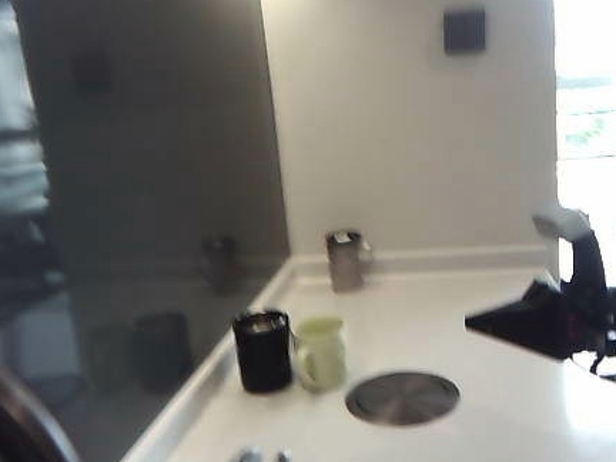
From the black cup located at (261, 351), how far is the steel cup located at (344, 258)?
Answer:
45.1 cm
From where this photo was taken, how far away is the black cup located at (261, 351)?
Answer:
100.0 cm
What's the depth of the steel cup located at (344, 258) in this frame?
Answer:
140.6 cm
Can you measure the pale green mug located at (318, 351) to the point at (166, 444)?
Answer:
25.0 cm
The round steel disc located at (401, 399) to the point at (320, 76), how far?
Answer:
76.8 cm
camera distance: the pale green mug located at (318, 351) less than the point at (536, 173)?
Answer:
Yes
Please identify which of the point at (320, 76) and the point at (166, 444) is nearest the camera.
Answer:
The point at (166, 444)
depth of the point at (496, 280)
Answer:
137.2 cm
